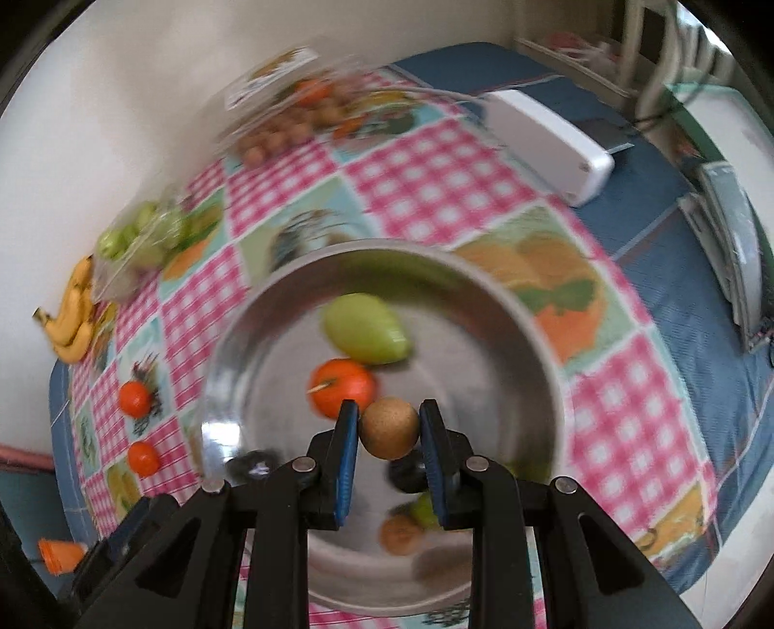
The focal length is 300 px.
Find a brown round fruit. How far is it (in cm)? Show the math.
Pixel: (388, 428)
Edges: (375, 456), (403, 400)
Apparent size = √((403 - 375)² + (456 - 400)²) = 63 px
Real size ≈ 2.5 cm
Depth = focal length × real size / apparent size = 300 × 2.5 / 63 = 11.9 cm
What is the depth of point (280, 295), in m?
0.190
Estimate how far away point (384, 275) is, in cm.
18.4
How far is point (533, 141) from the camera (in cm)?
17.3
